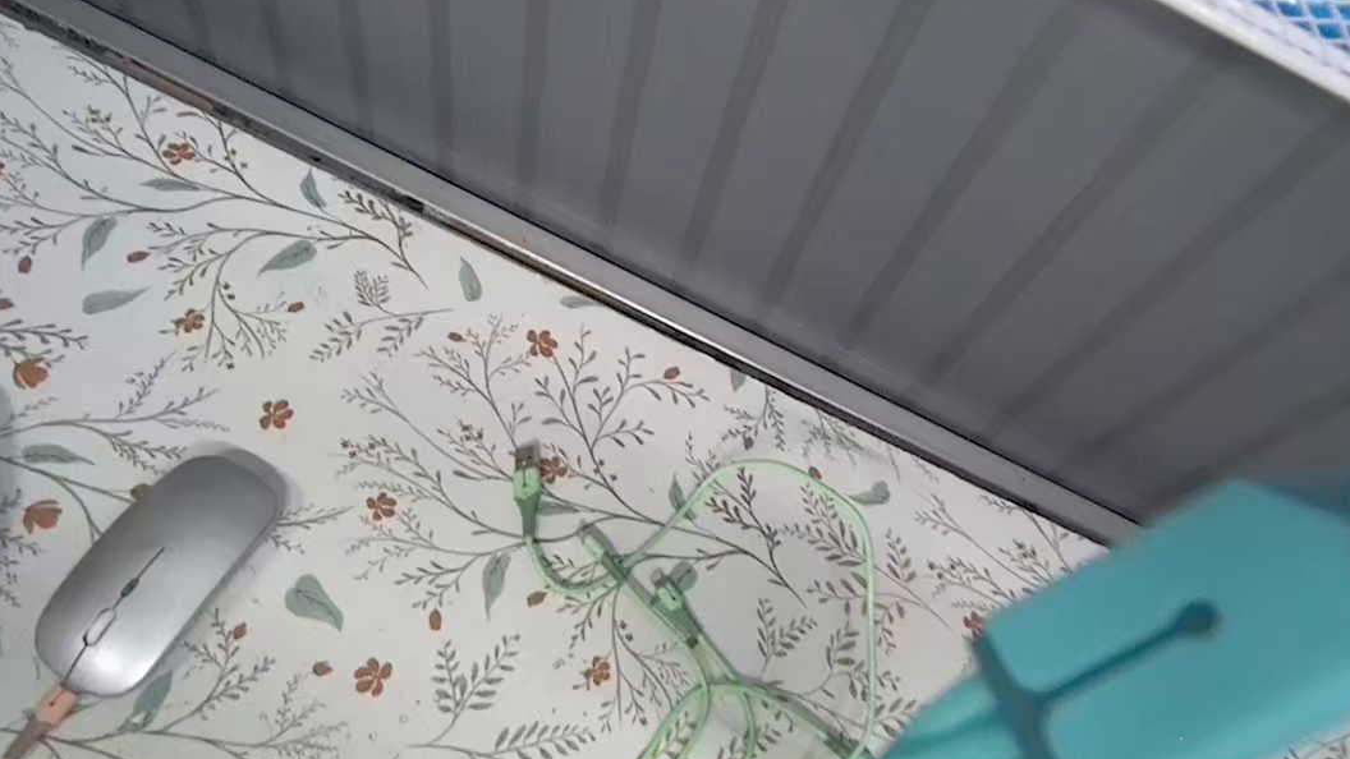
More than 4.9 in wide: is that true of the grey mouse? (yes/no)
No.

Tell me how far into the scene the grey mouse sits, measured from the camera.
Around 15.0 in.

